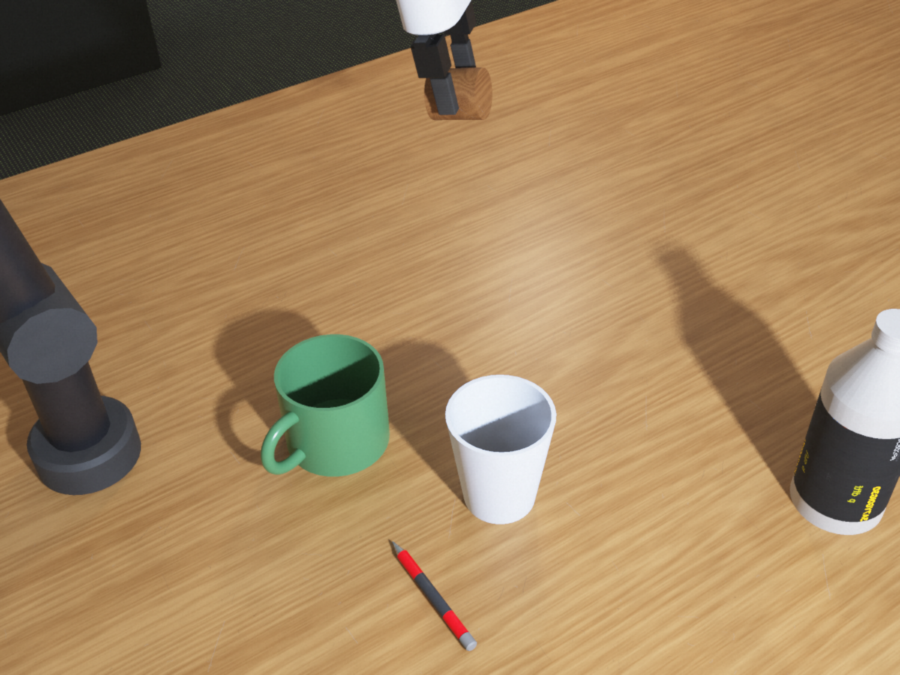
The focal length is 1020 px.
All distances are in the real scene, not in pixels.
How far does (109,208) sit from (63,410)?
383 mm

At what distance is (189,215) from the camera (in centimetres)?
106.4

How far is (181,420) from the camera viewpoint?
85.0cm

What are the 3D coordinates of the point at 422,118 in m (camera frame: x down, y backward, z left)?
(-0.256, -1.196, 0.032)

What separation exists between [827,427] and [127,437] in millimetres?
519

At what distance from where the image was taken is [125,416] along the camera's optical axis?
807 mm

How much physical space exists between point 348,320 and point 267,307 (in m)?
0.080

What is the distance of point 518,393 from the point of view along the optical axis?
2.473 feet

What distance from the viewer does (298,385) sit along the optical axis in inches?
32.54

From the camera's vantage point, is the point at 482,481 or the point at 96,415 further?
the point at 96,415

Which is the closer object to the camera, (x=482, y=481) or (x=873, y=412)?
(x=873, y=412)

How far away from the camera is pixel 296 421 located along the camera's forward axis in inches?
30.12

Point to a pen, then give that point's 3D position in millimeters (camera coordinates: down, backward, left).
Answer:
(436, 598), at (181, -709, 10)

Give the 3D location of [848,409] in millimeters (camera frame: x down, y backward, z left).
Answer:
(48, -678, -264)

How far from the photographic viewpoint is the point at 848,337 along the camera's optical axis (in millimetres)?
905

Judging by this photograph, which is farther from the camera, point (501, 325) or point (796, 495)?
point (501, 325)

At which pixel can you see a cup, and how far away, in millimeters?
(500,428), 777 millimeters

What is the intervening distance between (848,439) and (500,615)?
0.266 metres

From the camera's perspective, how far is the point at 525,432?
2.526 feet
